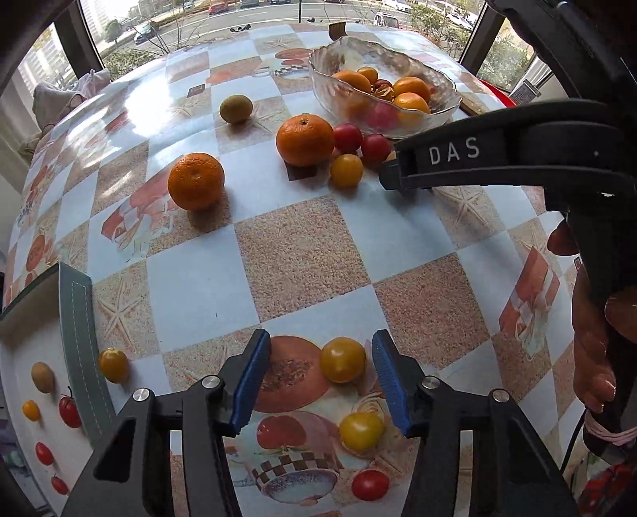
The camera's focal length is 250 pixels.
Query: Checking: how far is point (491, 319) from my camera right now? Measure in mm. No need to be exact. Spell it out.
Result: One hundred thirty-five millimetres
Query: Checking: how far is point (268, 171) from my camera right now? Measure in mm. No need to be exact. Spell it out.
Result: One hundred fifty-six millimetres
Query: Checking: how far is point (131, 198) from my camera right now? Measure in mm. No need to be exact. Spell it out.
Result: One hundred forty-five millimetres
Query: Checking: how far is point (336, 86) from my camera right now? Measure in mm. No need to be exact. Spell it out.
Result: One hundred twenty-five millimetres
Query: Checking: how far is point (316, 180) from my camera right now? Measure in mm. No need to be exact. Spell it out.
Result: One hundred fifty-six millimetres
